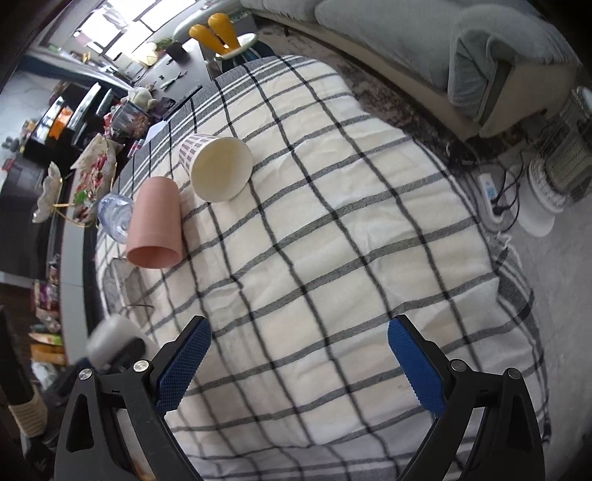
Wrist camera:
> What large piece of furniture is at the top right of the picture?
A sofa
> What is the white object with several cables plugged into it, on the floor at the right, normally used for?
Supplying power to electrical devices
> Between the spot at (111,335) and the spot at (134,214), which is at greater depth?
The spot at (134,214)
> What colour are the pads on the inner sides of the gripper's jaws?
Blue
